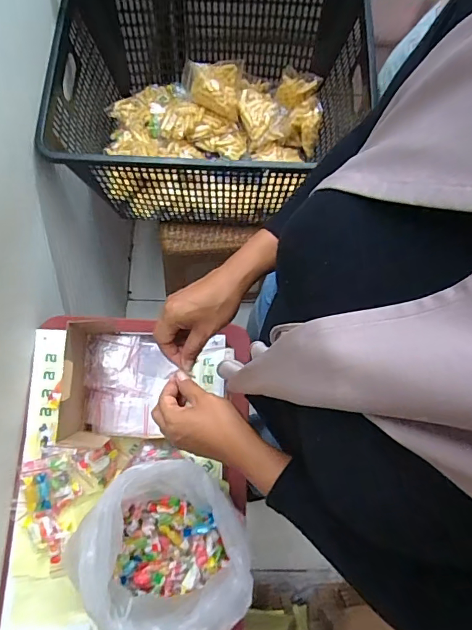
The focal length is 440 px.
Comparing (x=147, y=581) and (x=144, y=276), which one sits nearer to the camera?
(x=147, y=581)

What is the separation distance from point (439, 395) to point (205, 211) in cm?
74.8

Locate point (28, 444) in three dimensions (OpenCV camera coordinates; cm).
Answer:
(-33.1, 20.6, 70.5)

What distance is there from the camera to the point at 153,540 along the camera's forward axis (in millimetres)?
622

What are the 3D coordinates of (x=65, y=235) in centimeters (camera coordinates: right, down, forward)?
(-45.1, -21.0, 115.8)

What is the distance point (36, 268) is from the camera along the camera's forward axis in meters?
0.713

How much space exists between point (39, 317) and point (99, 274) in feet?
1.914

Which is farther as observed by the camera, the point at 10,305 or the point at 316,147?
the point at 316,147

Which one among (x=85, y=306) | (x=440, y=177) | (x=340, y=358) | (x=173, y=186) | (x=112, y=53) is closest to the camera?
(x=440, y=177)

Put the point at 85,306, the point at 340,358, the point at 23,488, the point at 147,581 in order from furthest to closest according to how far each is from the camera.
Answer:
the point at 85,306 → the point at 23,488 → the point at 147,581 → the point at 340,358

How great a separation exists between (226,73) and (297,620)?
4.176 feet

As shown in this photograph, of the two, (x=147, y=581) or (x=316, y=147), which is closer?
(x=147, y=581)

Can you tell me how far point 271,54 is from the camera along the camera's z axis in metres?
0.927

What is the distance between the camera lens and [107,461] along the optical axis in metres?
0.703

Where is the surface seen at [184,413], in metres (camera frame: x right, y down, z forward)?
(-0.053, 0.101, 0.460)

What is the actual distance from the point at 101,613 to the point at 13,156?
0.663 metres

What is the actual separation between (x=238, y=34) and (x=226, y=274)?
26.23 inches

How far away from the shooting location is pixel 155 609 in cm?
54.7

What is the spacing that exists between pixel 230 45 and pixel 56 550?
98.7 centimetres

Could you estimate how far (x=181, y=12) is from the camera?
2.771ft

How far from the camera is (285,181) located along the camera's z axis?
75.7cm

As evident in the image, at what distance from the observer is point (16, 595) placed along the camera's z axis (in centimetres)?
66.3

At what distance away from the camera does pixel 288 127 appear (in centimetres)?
95.4
